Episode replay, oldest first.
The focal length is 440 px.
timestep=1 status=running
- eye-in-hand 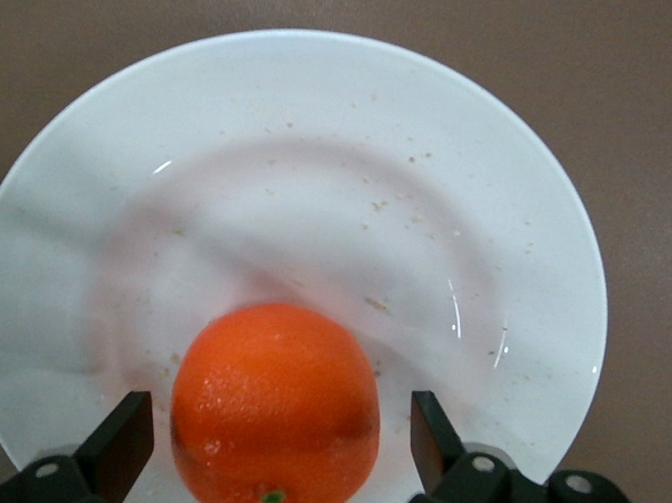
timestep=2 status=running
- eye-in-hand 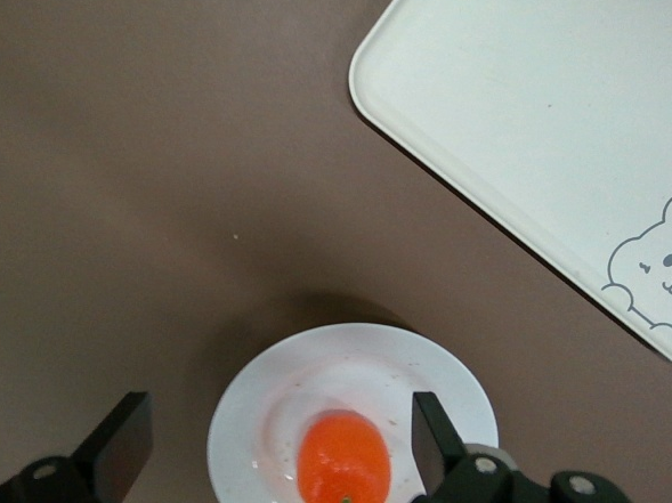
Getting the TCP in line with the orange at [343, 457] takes thirty-five millimetres right and one hundred twenty-four millimetres down.
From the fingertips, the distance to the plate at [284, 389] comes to two hundred three millimetres.
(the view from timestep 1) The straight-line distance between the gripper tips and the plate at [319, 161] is eighty-nine millimetres.
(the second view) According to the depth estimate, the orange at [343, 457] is three hundred thirty-seven millimetres from the camera.
